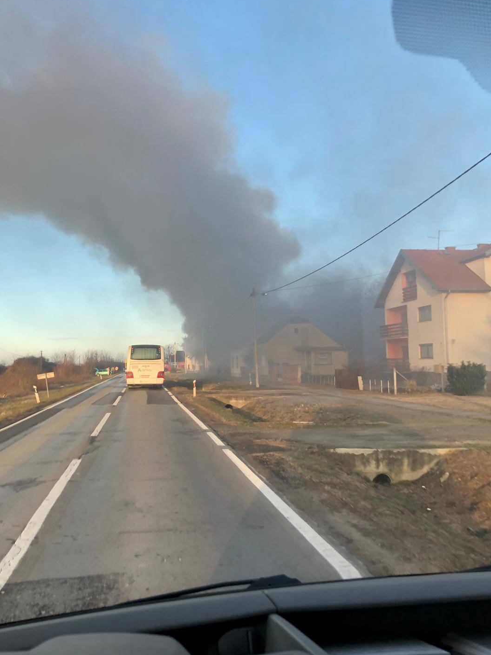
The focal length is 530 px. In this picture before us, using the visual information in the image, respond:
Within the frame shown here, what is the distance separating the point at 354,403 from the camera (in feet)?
70.6

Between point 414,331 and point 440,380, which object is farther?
point 414,331

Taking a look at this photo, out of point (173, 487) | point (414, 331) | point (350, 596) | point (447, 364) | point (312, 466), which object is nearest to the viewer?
point (350, 596)

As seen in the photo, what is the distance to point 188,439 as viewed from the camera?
1231 centimetres

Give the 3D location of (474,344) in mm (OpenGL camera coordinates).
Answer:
(13193, -1006, -30373)

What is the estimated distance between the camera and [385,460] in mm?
9979

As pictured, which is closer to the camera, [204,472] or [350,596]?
[350,596]

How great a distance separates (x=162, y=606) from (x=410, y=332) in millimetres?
35115

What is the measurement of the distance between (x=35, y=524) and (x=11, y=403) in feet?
88.1

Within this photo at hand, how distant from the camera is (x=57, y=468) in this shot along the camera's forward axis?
9.08m

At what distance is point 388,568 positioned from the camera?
446 cm

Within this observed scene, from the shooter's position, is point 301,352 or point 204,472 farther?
point 301,352

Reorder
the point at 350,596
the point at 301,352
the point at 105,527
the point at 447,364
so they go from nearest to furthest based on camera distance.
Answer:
the point at 350,596 → the point at 105,527 → the point at 447,364 → the point at 301,352

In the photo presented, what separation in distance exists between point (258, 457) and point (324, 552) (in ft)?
17.4

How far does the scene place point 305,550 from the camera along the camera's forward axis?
15.8 ft

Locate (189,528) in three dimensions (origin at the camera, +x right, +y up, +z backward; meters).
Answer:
(-0.60, -2.16, -5.63)

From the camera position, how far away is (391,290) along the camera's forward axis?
3959 cm

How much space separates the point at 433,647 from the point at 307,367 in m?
54.6

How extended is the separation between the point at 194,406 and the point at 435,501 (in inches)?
569

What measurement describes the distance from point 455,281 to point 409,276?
5.09m

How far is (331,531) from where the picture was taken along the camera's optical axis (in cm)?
549

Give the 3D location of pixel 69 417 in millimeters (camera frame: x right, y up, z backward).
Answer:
(-6224, -3164, -18492)

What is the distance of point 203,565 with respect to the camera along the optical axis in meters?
4.52
